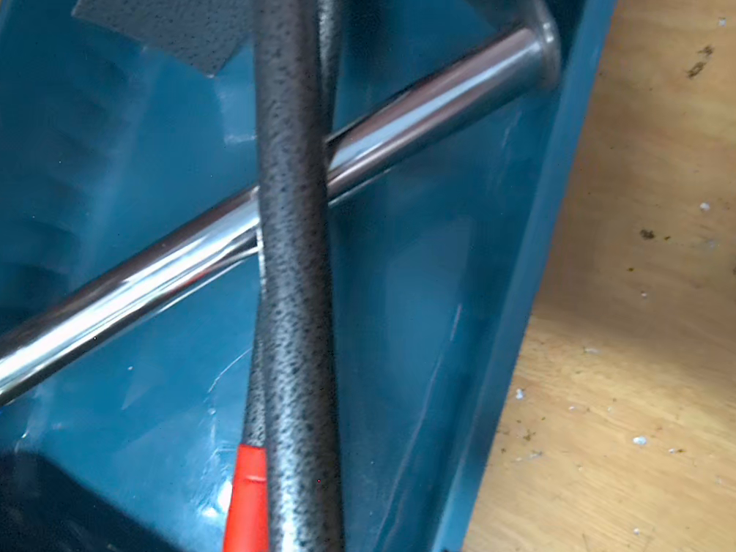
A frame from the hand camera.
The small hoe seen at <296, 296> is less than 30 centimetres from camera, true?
Yes.

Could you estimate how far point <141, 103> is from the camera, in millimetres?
~269 millimetres.

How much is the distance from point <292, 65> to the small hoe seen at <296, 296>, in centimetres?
~6.4 centimetres.

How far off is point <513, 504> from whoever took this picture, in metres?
~0.203 metres.

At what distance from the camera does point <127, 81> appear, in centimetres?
~26.5 centimetres.

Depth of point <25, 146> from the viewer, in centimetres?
~22.6 centimetres.

